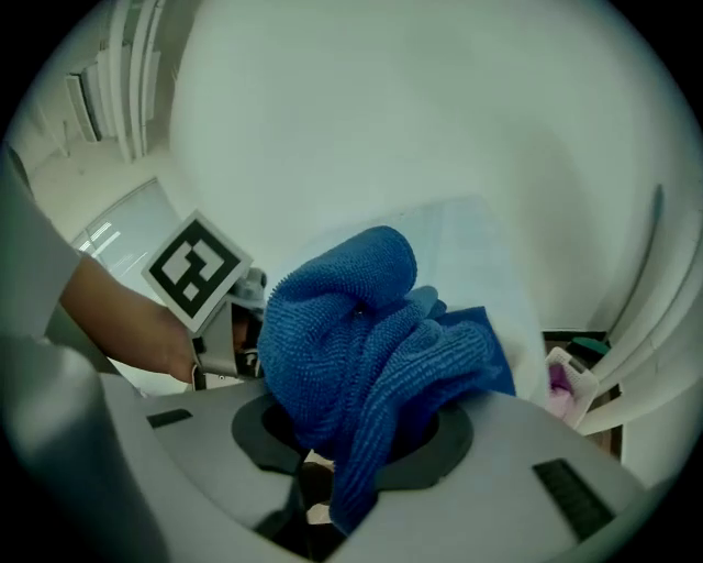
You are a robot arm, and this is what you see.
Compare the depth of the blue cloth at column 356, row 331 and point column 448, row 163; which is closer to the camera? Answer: The blue cloth at column 356, row 331.
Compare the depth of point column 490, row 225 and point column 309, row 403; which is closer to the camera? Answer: Point column 309, row 403.
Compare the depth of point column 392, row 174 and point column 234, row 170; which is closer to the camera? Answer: Point column 392, row 174.
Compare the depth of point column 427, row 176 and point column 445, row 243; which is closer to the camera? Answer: Point column 445, row 243.
